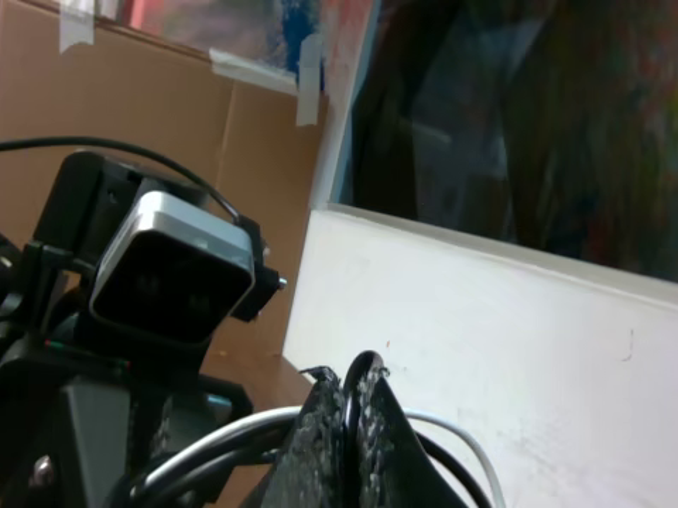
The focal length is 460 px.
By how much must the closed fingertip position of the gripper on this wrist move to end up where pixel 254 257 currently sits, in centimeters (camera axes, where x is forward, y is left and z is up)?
(7.3, 3.1, 3.3)

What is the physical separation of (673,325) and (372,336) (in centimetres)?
47.1

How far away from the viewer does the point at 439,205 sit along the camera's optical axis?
964mm

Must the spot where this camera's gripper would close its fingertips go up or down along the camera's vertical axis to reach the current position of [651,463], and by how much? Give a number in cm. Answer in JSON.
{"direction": "down", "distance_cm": 17.0}

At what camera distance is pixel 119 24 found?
793mm

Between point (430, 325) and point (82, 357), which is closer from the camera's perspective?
point (82, 357)

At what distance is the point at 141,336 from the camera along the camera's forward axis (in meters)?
0.16

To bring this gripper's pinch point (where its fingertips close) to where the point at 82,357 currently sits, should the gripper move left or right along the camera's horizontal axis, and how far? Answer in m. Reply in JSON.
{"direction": "left", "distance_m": 0.088}

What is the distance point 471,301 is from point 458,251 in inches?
3.08

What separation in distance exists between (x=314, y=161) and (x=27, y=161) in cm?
54.3

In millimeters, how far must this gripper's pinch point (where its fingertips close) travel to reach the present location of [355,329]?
777

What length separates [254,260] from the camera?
0.17 metres

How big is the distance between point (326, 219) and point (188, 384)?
0.83m

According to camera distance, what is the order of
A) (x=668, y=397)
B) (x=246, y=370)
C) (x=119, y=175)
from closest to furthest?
1. (x=119, y=175)
2. (x=668, y=397)
3. (x=246, y=370)

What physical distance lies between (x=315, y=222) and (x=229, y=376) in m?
0.38

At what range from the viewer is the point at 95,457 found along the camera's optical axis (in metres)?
0.13

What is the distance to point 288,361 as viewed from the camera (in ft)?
3.43

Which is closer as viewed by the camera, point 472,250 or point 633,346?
point 633,346

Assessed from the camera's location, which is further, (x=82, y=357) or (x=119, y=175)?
(x=119, y=175)

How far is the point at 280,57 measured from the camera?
0.95 m

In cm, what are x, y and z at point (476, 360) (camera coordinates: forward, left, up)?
(62.6, -18.9, -14.6)

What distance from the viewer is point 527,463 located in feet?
1.79

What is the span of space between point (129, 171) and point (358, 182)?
859mm

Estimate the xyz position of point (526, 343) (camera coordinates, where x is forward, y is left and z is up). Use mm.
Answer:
(568, -233, -111)

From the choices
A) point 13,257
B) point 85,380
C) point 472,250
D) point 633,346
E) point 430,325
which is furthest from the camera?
point 430,325

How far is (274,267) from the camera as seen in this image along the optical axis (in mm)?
1030

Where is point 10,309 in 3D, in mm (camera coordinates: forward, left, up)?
(207, 149, -25)
